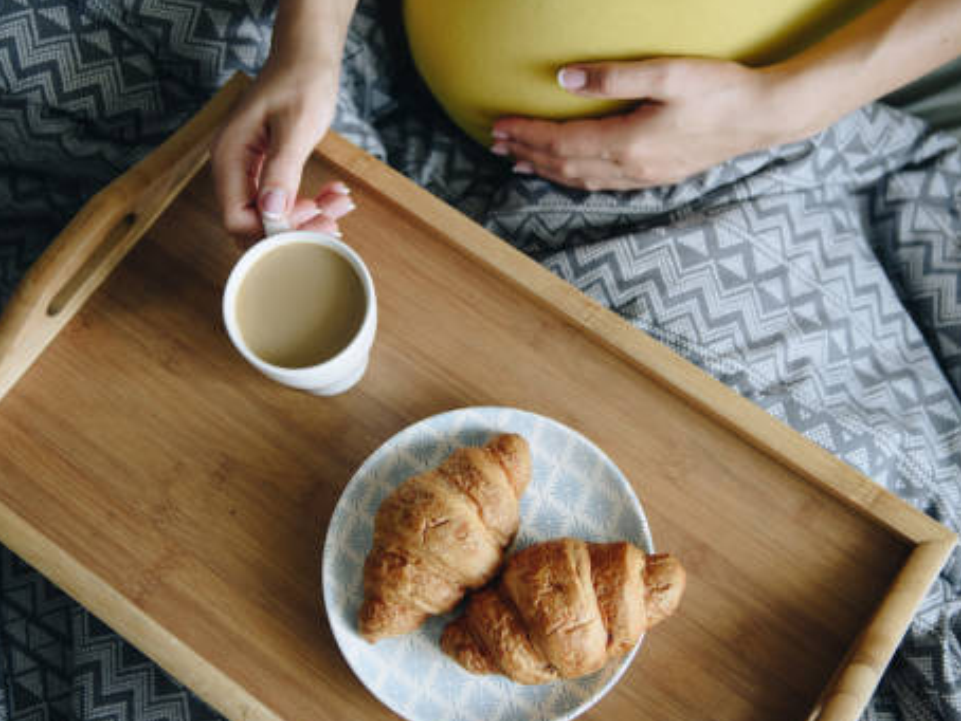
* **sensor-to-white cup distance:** 22.2 inches.
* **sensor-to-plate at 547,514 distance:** 23.8 inches.
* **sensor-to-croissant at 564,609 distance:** 21.2 inches.
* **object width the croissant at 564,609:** 2.9 inches.
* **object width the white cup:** 3.3 inches.
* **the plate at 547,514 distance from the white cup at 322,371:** 6.3 inches.
